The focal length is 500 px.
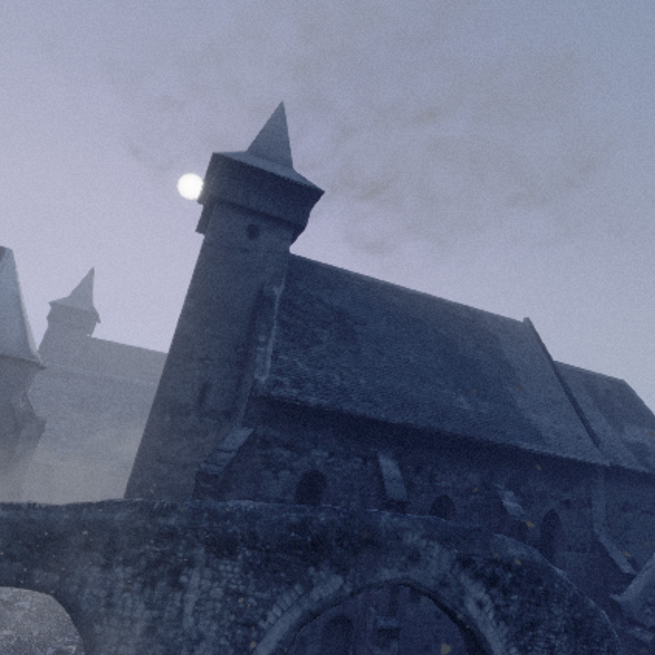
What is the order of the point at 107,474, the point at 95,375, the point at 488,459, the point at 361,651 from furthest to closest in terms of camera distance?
the point at 95,375 → the point at 107,474 → the point at 488,459 → the point at 361,651

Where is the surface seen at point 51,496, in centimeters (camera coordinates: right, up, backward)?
(-1634, -984, -3267)

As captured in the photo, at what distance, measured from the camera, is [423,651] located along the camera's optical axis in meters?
15.2

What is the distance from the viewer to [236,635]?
1000cm

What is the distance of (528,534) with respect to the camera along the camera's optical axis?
1695cm

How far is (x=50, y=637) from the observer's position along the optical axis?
14625 millimetres

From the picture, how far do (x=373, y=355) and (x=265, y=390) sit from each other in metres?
4.91

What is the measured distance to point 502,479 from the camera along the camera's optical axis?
1703 centimetres

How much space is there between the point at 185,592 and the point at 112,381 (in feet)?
110

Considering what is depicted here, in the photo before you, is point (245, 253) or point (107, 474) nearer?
point (245, 253)

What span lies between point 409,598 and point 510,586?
4.71 metres

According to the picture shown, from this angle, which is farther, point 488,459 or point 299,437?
point 488,459

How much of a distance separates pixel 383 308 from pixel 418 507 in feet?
24.8

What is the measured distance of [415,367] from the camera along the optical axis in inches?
716

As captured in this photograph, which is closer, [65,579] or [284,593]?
[65,579]

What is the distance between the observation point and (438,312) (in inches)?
850

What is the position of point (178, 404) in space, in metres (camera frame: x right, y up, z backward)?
(-4.61, -2.33, -16.45)

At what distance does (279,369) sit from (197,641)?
23.7 feet

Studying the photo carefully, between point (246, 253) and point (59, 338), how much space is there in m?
39.2

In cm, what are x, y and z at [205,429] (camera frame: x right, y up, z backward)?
(-379, -313, -1658)

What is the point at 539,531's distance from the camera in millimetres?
17121

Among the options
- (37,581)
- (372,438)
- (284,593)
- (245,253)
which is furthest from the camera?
(245,253)

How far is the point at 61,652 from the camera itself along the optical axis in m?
14.6
